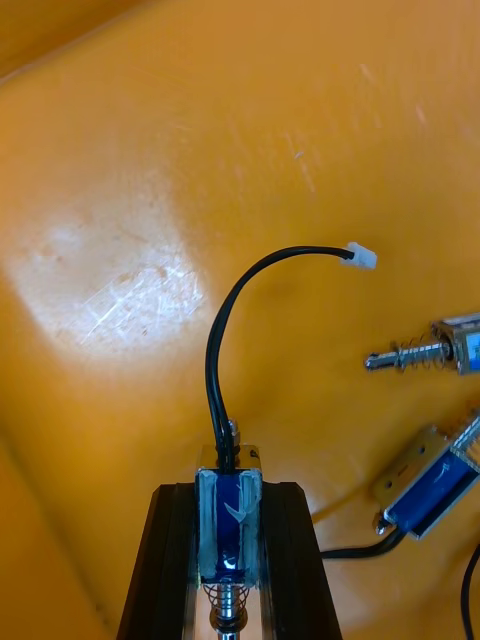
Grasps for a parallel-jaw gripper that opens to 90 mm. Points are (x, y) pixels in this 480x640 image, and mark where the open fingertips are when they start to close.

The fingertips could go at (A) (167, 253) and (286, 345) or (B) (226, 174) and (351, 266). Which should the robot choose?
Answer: A

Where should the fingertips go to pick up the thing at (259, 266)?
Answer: [[179, 247], [271, 345]]

